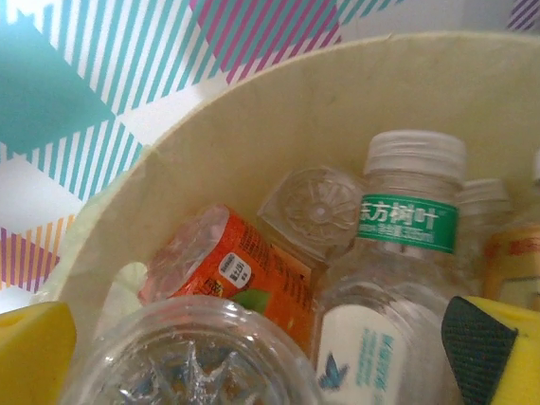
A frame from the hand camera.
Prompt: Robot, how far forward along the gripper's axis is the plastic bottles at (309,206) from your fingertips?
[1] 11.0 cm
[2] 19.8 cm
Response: 1

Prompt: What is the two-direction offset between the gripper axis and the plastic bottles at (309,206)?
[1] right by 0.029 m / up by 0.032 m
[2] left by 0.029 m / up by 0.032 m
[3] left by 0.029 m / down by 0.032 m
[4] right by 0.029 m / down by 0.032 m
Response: 4

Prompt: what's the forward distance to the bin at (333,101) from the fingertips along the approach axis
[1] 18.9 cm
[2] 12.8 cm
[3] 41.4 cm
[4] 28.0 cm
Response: 2

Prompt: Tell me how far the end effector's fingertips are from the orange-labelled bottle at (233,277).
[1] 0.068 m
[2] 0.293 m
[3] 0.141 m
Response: 1

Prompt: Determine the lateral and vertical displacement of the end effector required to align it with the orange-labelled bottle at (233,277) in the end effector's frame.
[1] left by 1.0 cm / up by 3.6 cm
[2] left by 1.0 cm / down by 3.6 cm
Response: 2

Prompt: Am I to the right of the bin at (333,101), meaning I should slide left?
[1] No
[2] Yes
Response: 1

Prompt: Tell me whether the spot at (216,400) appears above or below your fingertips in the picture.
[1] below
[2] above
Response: 1

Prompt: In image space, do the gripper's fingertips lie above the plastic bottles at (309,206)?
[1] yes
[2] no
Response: 2

